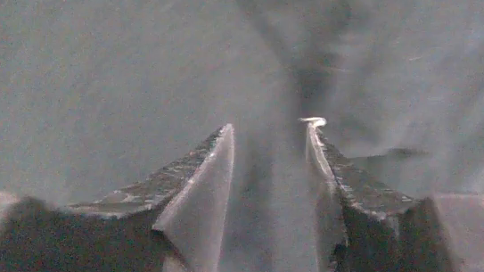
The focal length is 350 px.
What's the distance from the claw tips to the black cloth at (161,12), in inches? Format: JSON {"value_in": 3.4}
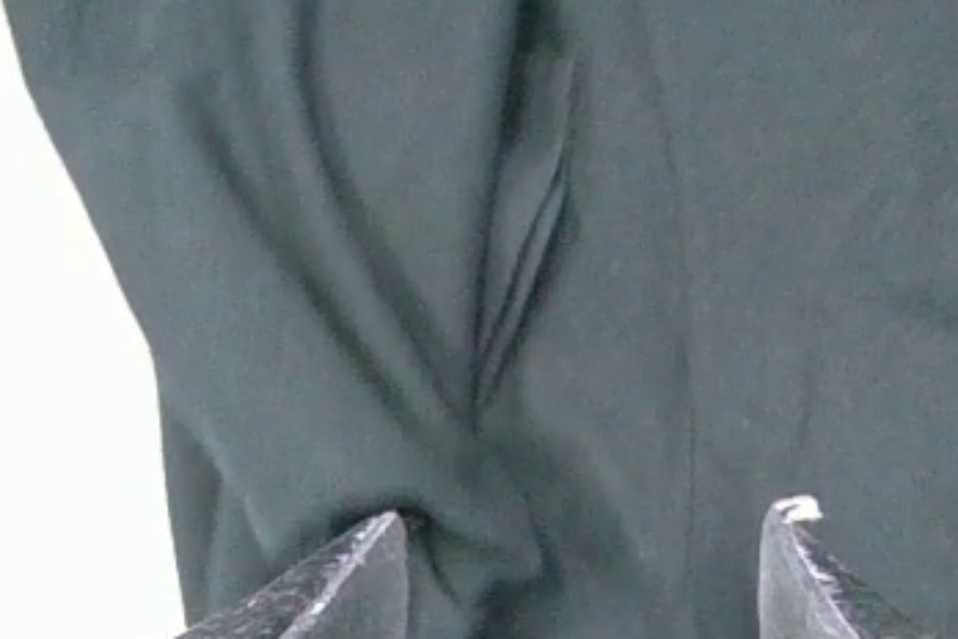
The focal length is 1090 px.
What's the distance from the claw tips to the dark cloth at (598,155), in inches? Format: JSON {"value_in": 4.8}
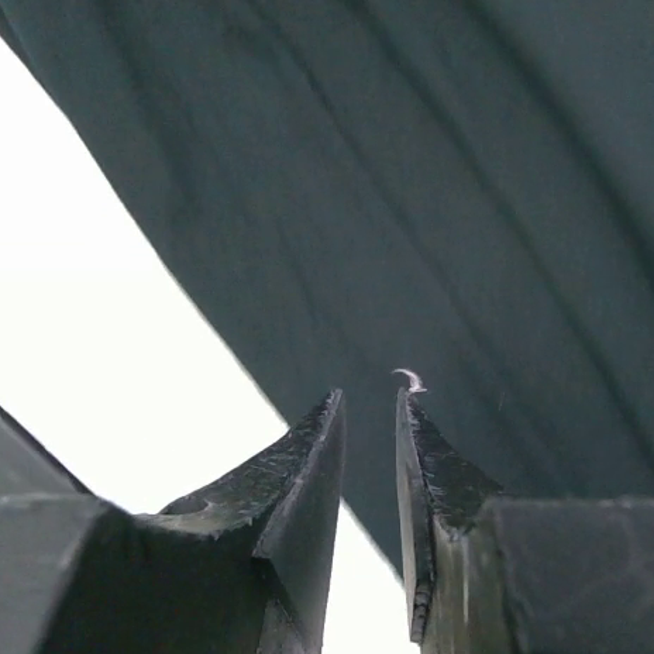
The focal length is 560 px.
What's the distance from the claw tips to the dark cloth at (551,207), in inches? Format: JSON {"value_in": 4.9}
